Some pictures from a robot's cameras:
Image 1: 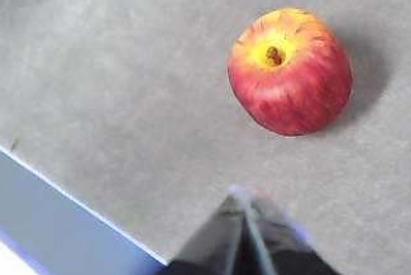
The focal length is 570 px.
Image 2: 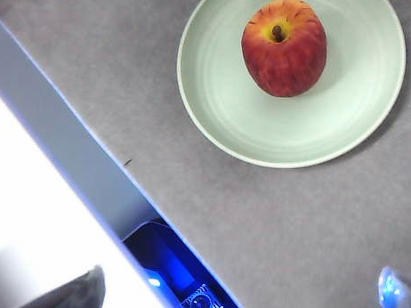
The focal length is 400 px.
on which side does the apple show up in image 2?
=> right
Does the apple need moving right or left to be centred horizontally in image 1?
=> left
